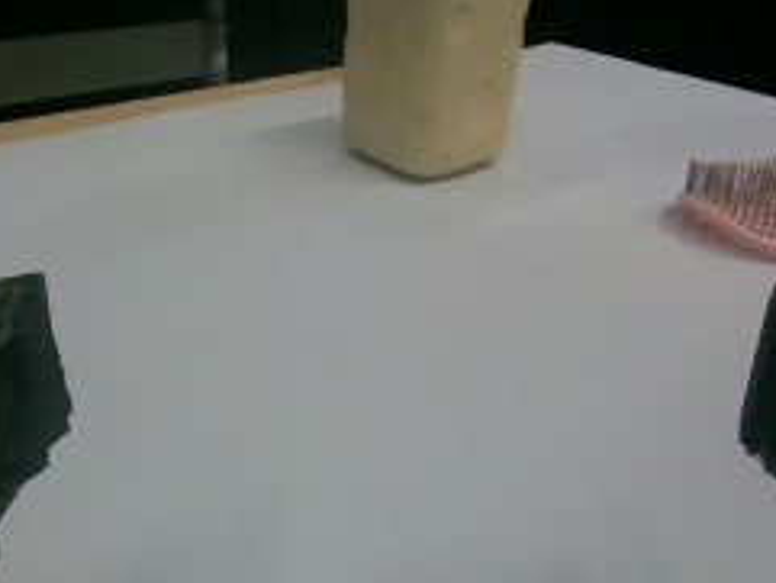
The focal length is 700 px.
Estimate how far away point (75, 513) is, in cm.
19.4
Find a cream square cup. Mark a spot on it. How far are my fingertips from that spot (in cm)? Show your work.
Where the fingertips would meet: pixel (394, 324), depth ≈ 11.4 cm
Cream square cup: pixel (436, 8), depth ≈ 35.0 cm
Ahead = object depth − fingertip depth = 35.0 − 11.4 = 23.6 cm
Right of the fingertips ≈ 4.1 cm
Down from the fingertips ≈ -14.3 cm
Distance = √(ahead² + right² + down²) = √(23.6² + 4.1² + (-14.3)²) = 27.9 cm
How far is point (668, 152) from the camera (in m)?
0.470
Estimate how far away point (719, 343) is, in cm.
28.0
